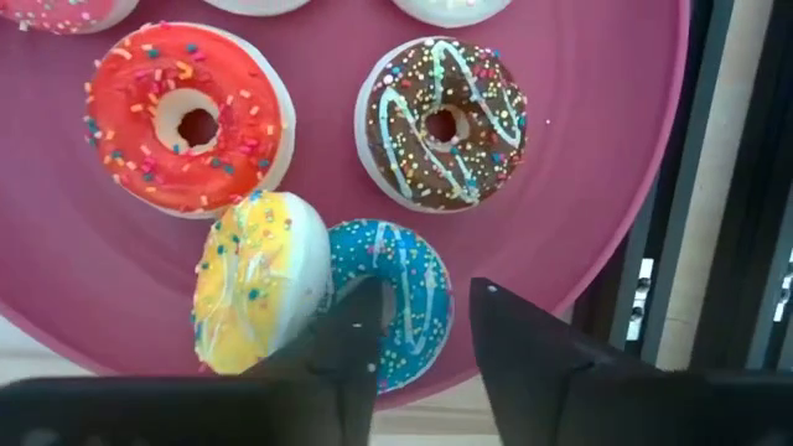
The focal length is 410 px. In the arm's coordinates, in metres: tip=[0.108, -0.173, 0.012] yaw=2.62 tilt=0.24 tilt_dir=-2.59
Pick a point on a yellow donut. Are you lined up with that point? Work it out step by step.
Yellow donut: at (263, 268)
Where the gripper would land: (433, 295)
Offset right in the picture ≈ -0.039 m
Offset up in the picture ≈ 0.014 m
Picture right, in the arm's axes = (cos(yaw), sin(yaw)) = (cos(2.62), sin(2.62)) = (-0.867, 0.498)
Picture up, in the arm's axes = (-sin(yaw), cos(yaw)) = (-0.498, -0.867)
Move = offset right × picture right + offset up × picture up = -0.039 × (-0.867, 0.498) + 0.014 × (-0.498, -0.867) = (0.027, -0.032) m
Goal = tip + move = (0.108, -0.173) + (0.027, -0.032) = (0.135, -0.205) m
Length of the move = √(0.027² + (-0.032)²) = 0.042 m
Lined up (within 0.02 m)? 0.042 ≥ 0.02, so no
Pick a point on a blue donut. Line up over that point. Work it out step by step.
Blue donut: at (378, 249)
Where the gripper would land: (433, 295)
Offset right in the picture ≈ -0.015 m
Offset up in the picture ≈ 0.013 m
Picture right, in the arm's axes = (cos(yaw), sin(yaw)) = (cos(2.62), sin(2.62)) = (-0.867, 0.498)
Picture up, in the arm's axes = (-sin(yaw), cos(yaw)) = (-0.498, -0.867)
Move = offset right × picture right + offset up × picture up = -0.015 × (-0.867, 0.498) + 0.013 × (-0.498, -0.867) = (0.007, -0.019) m
Goal = tip + move = (0.108, -0.173) + (0.007, -0.019) = (0.115, -0.192) m
Length of the move = √(0.007² + (-0.019)²) = 0.02025 m
Lined up before the move (within 0.02 m)? 0.02025 ≥ 0.02, so no
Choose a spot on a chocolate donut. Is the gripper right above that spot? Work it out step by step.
Chocolate donut: at (441, 74)
Where the gripper would land: (433, 295)
Offset right in the picture ≈ 0.003 m
Offset up in the picture ≈ 0.058 m
Picture right, in the arm's axes = (cos(yaw), sin(yaw)) = (cos(2.62), sin(2.62)) = (-0.867, 0.498)
Picture up, in the arm's axes = (-sin(yaw), cos(yaw)) = (-0.498, -0.867)
Move = offset right × picture right + offset up × picture up = 0.003 × (-0.867, 0.498) + 0.058 × (-0.498, -0.867) = (-0.031, -0.049) m
Goal = tip + move = (0.108, -0.173) + (-0.031, -0.049) = (0.077, -0.222) m
Length of the move = √((-0.031)² + (-0.049)²) = 0.058 m
Lined up (within 0.02 m)? 0.058 ≥ 0.02, so no
